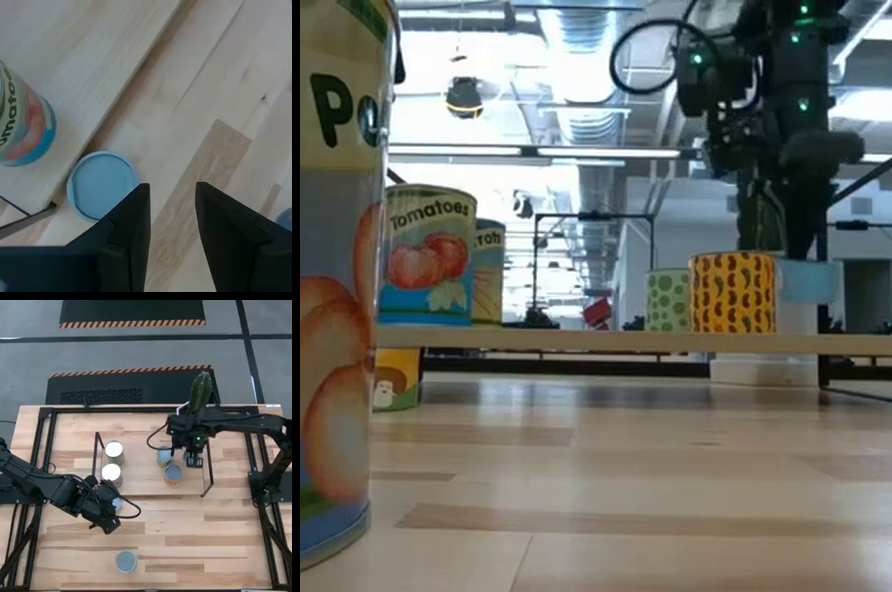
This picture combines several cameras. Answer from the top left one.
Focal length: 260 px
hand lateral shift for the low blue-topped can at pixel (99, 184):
Left: 0.06 metres.
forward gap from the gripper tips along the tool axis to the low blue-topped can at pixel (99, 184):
0.12 metres.
